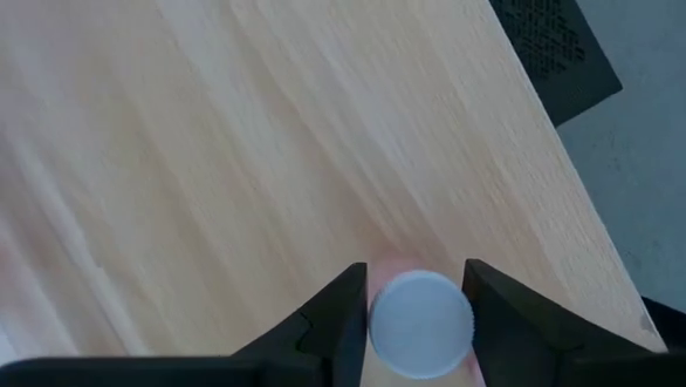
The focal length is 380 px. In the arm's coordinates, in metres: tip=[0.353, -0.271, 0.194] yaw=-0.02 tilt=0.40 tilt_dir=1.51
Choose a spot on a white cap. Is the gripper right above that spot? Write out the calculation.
White cap: at (419, 311)
Spot straight below the gripper: (417, 277)
Offset right in the image ≈ -0.002 m
Offset up in the image ≈ -0.006 m
Image right, in the arm's axes = (cos(yaw), sin(yaw)) = (cos(-0.02), sin(-0.02)) = (1.000, -0.020)
Image up, in the arm's axes = (-sin(yaw), cos(yaw)) = (0.020, 1.000)
Move = offset right · image right + offset up · image up = -0.002 · (1.000, -0.020) + (-0.006) · (0.020, 1.000) = (-0.002, -0.006) m
New position = tip + move = (0.353, -0.271) + (-0.002, -0.006) = (0.351, -0.277) m
Distance to move = √((-0.002)² + (-0.006)²) = 0.006 m
Lined up (within 0.02 m)? 0.006 < 0.02, so yes
